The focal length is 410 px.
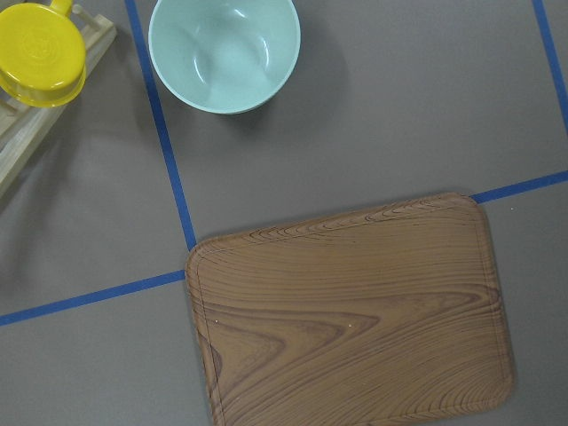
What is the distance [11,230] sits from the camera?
1.382 ft

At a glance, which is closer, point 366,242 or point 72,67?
point 72,67

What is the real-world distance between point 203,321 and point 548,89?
0.418m

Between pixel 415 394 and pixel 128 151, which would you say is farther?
pixel 128 151

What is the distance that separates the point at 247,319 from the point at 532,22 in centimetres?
41.6

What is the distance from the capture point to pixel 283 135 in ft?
1.376

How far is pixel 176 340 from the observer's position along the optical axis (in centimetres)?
41.6

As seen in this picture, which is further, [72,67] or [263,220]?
[263,220]

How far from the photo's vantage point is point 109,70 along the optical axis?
0.422m

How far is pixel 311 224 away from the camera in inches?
16.01

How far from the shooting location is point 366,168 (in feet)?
1.370

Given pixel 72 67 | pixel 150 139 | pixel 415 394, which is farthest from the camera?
pixel 150 139

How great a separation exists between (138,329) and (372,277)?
0.239 meters

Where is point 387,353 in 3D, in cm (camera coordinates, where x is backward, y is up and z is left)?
(-39.7, -13.3, -9.9)

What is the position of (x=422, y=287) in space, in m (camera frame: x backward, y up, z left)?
(-0.399, -0.069, -0.133)

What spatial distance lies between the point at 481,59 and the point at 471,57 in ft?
0.033

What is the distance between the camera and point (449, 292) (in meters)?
0.399

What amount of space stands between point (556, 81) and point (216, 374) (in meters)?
0.452

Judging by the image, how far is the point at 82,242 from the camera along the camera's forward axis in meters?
0.420

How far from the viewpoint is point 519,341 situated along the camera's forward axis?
0.412 metres

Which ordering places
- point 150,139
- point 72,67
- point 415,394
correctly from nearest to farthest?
1. point 72,67
2. point 415,394
3. point 150,139

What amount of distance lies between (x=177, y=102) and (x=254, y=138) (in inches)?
3.39

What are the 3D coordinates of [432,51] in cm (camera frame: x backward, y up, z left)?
(-41.9, 16.7, -15.1)
